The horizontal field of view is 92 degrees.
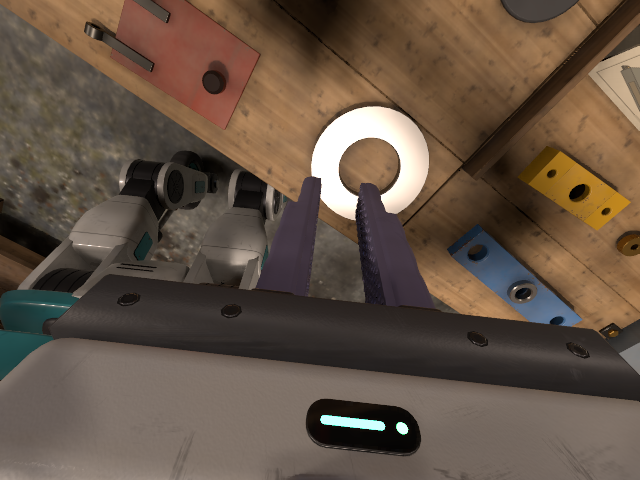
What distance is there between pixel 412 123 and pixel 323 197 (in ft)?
0.43

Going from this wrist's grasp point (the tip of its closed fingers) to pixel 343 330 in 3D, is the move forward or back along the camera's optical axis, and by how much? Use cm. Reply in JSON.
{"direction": "back", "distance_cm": 13.5}

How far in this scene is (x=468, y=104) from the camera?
342 mm

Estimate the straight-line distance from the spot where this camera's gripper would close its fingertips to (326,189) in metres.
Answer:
0.18

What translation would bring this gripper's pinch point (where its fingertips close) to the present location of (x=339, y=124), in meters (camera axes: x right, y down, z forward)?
(0.009, -0.101, 0.142)

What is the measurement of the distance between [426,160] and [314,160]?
0.13 m

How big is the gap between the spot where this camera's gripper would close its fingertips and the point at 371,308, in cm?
13.5

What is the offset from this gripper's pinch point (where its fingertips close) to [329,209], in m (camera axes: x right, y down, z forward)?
(0.000, -0.012, 0.208)

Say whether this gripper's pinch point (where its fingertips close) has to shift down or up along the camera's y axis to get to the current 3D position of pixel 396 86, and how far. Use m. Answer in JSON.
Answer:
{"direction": "up", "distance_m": 0.138}

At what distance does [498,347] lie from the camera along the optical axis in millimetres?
72

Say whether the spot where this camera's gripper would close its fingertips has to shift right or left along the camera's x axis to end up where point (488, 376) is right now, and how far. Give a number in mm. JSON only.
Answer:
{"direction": "right", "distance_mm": 22}

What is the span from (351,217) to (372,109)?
131 millimetres

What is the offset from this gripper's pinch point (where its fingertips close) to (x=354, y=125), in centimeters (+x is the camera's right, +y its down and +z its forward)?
(2.6, -10.0, 14.1)

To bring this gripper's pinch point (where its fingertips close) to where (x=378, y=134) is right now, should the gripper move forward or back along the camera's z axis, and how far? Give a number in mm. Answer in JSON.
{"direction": "forward", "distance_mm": 145}

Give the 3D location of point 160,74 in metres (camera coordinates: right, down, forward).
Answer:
(-0.175, -0.181, 0.340)

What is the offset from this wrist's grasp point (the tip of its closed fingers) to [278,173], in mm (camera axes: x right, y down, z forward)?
(-65, -56, 187)

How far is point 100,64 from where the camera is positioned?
342mm

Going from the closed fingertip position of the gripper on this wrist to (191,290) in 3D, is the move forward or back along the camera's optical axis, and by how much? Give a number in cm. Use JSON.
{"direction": "back", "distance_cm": 12.8}

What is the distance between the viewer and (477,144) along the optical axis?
0.36 meters

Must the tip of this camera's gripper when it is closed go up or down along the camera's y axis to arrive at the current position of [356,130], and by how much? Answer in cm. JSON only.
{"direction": "up", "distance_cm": 9.5}
